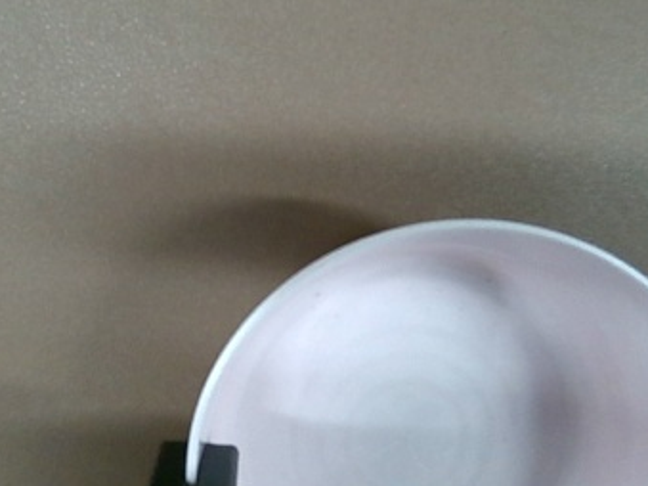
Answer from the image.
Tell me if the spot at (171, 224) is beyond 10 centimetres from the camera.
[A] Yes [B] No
[A]
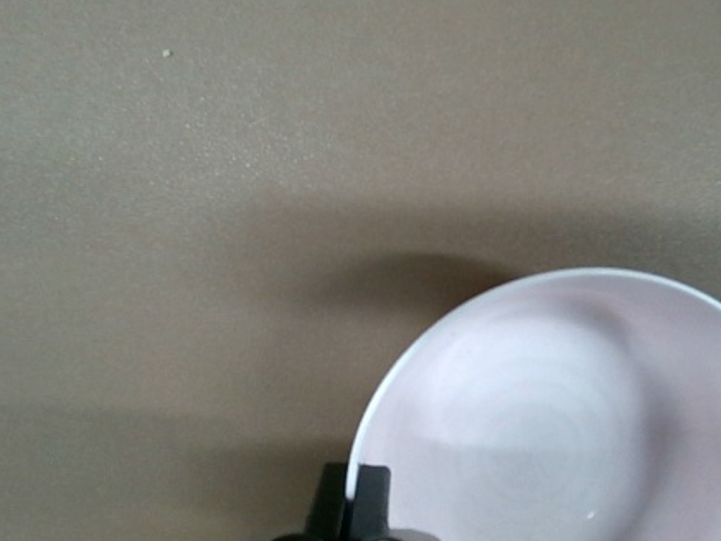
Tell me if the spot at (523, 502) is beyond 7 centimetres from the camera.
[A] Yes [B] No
[A]
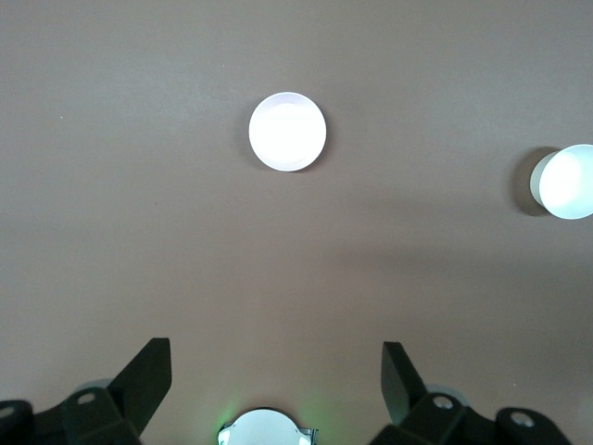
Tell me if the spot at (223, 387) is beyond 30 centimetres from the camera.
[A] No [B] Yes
[B]
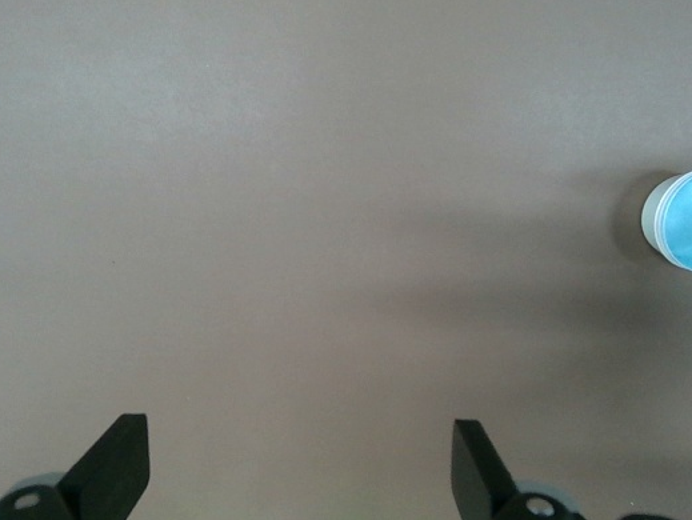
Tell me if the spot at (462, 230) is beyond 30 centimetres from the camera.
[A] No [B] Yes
[B]
